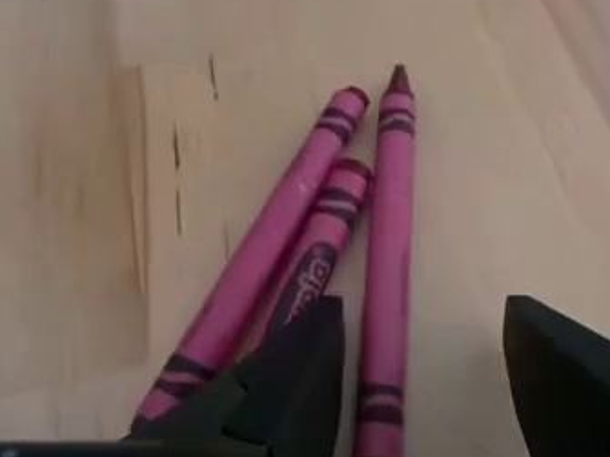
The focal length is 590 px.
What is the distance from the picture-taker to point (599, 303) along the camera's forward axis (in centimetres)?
11.8

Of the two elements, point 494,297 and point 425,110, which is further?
point 425,110

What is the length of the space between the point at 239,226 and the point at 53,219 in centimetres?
3.8

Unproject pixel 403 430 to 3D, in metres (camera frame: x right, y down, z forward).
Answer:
(0.017, 0.035, 0.101)

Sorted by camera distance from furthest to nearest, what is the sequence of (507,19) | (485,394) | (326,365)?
(507,19) > (485,394) > (326,365)

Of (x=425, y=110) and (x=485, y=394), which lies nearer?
(x=485, y=394)

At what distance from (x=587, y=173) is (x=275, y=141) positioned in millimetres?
74

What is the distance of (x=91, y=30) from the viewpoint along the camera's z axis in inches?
6.11

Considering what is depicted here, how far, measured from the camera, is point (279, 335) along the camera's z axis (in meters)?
0.087

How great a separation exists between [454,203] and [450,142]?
0.017m

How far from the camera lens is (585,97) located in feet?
0.479

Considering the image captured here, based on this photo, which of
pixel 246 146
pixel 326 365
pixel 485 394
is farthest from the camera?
pixel 246 146

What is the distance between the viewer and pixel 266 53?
0.152 m

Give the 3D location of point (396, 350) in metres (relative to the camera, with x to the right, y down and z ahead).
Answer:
(0.017, 0.022, 0.108)

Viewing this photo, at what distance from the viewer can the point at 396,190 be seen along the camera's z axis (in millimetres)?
125

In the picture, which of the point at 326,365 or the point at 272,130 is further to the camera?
the point at 272,130

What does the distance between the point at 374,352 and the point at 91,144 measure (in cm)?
7.9

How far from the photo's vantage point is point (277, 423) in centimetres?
6.1

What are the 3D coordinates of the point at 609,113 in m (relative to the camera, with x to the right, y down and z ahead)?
(0.079, -0.030, 0.143)

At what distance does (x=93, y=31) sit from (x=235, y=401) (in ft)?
0.396

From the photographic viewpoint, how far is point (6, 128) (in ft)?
0.459

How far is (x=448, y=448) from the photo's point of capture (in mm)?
105

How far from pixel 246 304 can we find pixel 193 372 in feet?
0.050
